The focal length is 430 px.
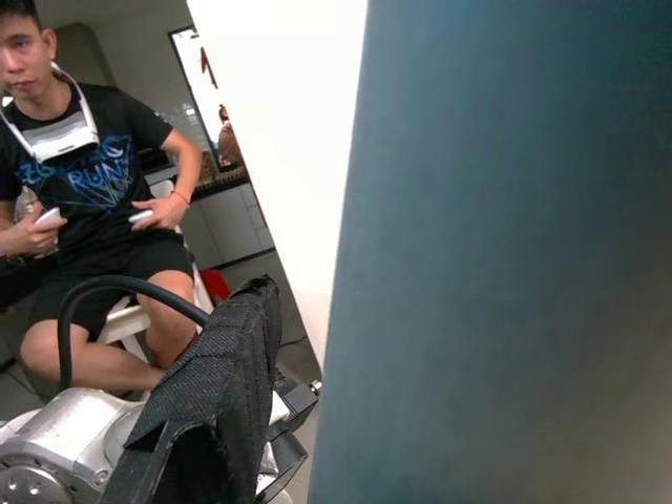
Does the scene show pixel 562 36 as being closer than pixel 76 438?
Yes

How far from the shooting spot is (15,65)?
1.02m

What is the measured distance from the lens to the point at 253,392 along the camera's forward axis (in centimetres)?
7.7

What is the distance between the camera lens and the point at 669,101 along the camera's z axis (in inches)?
1.85

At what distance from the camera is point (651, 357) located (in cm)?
5.8

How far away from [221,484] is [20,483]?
0.24m

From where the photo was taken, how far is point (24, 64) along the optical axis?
1.03m

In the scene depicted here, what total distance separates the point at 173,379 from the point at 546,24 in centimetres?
7.2

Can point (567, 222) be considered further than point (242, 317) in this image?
No

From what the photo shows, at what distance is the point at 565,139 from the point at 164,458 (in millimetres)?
66

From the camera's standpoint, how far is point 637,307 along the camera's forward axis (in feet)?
0.18

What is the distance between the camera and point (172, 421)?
2.45 inches

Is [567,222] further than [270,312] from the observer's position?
No

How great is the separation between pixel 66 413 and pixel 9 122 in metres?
1.24

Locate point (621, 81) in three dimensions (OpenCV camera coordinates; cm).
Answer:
(3.1, -1.8, 4.6)

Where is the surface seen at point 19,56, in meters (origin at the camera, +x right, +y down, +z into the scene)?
(-0.765, -0.464, 1.022)

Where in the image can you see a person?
[85, 209]

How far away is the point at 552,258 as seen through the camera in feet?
0.18
